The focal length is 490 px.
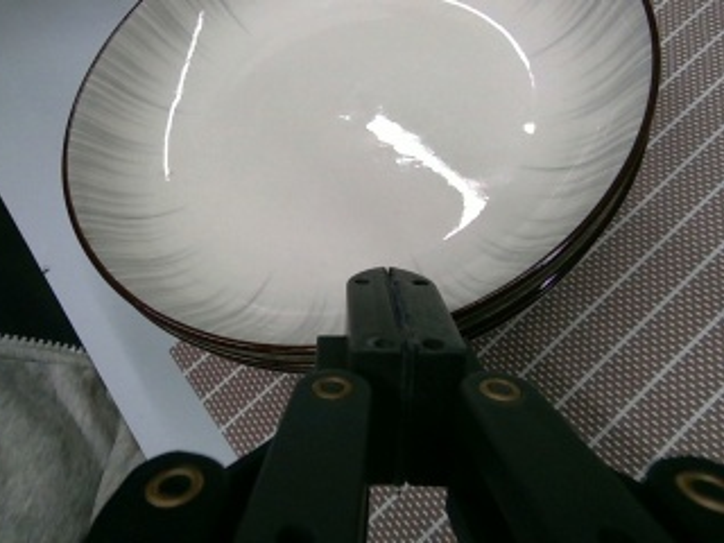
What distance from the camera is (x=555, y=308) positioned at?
15.7 cm

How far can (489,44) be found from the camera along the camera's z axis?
0.598 feet

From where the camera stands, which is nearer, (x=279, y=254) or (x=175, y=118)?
(x=279, y=254)

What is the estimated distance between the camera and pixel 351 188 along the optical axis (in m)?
0.174

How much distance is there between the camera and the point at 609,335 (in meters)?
0.151

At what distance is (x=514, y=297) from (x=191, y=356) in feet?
0.388

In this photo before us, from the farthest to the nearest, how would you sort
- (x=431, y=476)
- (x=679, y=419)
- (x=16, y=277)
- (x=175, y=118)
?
(x=16, y=277) → (x=175, y=118) → (x=679, y=419) → (x=431, y=476)

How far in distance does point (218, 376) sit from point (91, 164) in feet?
0.276

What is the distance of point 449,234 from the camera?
15.8 cm

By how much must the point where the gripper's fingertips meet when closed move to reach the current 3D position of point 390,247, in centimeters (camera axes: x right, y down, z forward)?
(0.6, -1.4, 4.9)

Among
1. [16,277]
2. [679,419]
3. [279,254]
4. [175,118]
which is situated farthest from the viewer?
[16,277]

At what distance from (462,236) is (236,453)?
99 millimetres

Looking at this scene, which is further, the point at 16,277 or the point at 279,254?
the point at 16,277

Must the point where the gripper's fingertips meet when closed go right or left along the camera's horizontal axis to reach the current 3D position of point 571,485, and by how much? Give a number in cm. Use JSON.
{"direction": "right", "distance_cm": 1.8}

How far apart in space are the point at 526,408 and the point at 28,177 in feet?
0.813

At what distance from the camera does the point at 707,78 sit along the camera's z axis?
0.599ft

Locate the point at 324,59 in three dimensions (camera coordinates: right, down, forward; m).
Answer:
(-0.016, -0.088, 0.203)

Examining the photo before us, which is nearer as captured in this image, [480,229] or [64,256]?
[480,229]

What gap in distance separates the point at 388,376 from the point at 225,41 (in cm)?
18.3

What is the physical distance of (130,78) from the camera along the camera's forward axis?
7.19 inches

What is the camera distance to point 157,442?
0.523 feet

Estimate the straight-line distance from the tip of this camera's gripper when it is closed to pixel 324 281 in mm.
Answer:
49

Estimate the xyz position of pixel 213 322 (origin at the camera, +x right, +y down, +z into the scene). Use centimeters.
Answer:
(-4.0, 1.4, 13.1)

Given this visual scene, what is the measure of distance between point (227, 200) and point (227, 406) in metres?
0.074

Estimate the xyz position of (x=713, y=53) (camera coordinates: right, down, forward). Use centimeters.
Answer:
(12.9, -8.0, 18.6)

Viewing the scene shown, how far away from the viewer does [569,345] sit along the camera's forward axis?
0.498ft

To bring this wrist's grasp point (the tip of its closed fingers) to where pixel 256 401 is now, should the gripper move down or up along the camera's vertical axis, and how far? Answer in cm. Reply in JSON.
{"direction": "down", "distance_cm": 3.7}
